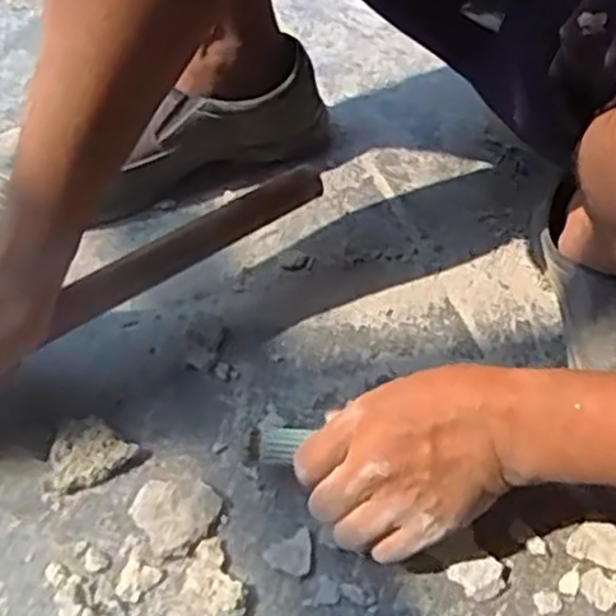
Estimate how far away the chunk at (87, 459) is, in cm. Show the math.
Edge pixels: (48, 454), (140, 454)
True size: about 5.3 cm
Size in pixels = 140 - 48 = 92 px
Focal length: about 800 px
Distance = focal length * true size / size in pixels = 800 * 5.3 / 92 = 46.1 cm
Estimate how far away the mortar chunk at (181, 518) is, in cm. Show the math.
Edge pixels: (128, 510), (222, 510)
True size: about 5.3 cm
Size in pixels = 222 - 128 = 94 px
Distance = focal length * true size / size in pixels = 800 * 5.3 / 94 = 45.1 cm
